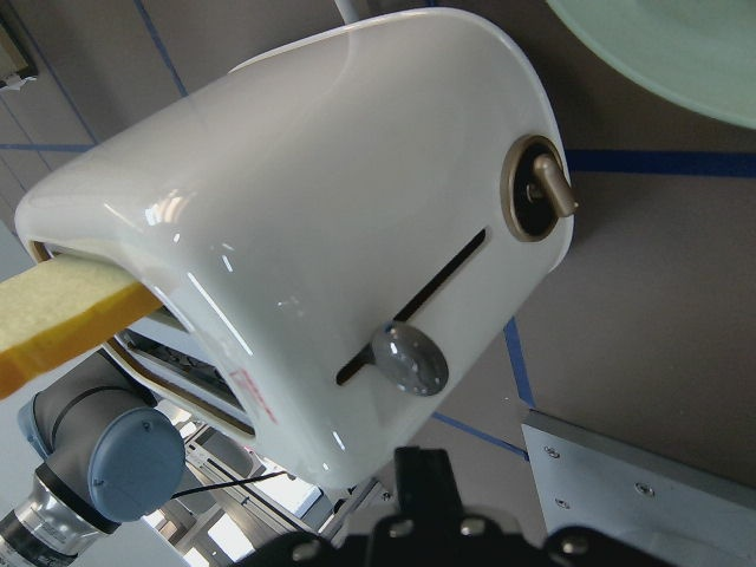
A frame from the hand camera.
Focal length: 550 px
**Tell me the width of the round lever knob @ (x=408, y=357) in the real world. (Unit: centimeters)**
My estimate is 2.2 centimeters.

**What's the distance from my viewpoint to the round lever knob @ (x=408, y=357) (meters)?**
Somewhere near 0.140 meters.

